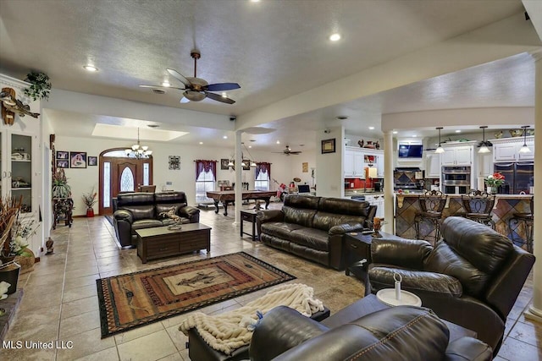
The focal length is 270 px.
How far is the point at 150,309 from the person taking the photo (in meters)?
2.75

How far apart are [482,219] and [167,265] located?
5.26 metres

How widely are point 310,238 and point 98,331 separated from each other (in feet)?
9.23

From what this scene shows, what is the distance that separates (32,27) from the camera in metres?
2.87

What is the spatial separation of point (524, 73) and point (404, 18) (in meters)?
2.06

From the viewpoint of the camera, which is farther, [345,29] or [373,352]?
[345,29]

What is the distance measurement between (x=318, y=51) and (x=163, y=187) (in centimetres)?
863

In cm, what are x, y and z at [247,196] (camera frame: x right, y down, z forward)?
(-81, 56, 920)

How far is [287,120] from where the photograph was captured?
5.88 meters

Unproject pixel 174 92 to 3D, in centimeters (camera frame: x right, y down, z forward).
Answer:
(-186, -169, 509)

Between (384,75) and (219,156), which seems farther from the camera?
(219,156)

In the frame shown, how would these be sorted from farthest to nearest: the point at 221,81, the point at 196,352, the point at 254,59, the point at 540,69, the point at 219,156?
the point at 219,156
the point at 221,81
the point at 254,59
the point at 540,69
the point at 196,352

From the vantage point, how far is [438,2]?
2.44m

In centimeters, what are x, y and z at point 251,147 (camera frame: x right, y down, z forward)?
(-91, -151, 1212)

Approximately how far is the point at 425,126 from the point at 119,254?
6.30 m

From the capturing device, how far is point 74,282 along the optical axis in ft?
11.2

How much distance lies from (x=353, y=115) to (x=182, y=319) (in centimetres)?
466

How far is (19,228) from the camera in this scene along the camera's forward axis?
3.69 metres

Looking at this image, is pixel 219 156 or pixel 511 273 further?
pixel 219 156

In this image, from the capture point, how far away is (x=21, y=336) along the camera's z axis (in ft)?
7.61

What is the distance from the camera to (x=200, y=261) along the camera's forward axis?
422 centimetres

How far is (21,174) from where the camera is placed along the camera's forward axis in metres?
4.10

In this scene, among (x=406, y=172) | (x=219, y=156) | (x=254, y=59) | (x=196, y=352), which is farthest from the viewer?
(x=219, y=156)
